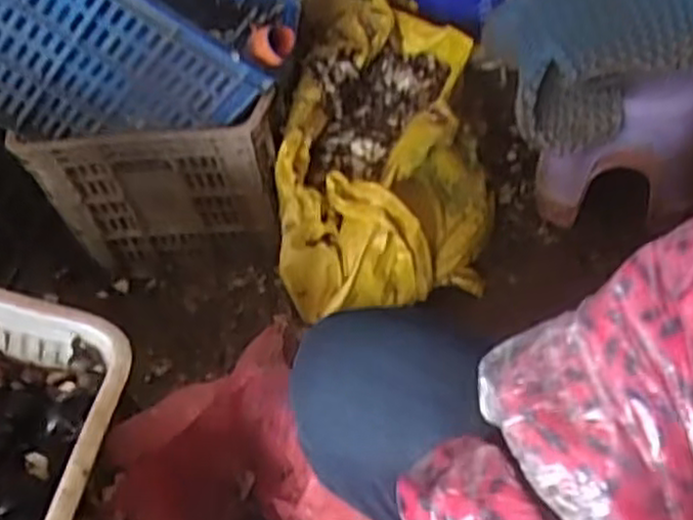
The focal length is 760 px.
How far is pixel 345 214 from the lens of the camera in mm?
1009

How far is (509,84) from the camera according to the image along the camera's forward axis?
53.14 inches

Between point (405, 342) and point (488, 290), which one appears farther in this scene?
point (488, 290)

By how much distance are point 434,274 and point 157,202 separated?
41.2cm

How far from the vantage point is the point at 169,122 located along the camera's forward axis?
1.024 metres

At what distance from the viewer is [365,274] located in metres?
1.003

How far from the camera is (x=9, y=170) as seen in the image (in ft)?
3.956

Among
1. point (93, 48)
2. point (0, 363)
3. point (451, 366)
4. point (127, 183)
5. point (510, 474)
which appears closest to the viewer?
point (510, 474)

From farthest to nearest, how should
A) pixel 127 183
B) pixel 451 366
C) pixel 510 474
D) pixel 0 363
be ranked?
1. pixel 127 183
2. pixel 0 363
3. pixel 451 366
4. pixel 510 474

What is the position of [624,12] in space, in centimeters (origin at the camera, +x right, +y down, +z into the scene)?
(42.4, -37.6, 113.0)

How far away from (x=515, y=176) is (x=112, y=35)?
2.237 ft

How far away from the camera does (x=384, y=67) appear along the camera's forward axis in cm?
127.3

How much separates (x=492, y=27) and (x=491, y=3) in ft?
0.446

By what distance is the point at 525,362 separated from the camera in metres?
0.393

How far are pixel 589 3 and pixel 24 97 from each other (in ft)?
2.730

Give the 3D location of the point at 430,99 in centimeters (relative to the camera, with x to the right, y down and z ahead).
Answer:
(13.7, -26.1, 122.5)

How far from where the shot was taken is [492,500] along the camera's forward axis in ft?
1.191

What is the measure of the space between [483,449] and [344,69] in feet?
2.816

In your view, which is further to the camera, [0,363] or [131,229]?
[131,229]

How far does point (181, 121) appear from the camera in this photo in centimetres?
102.1

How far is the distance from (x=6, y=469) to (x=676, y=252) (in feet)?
1.692

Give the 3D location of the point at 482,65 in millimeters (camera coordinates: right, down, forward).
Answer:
(239, -341, 1312)

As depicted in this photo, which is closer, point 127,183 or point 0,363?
point 0,363
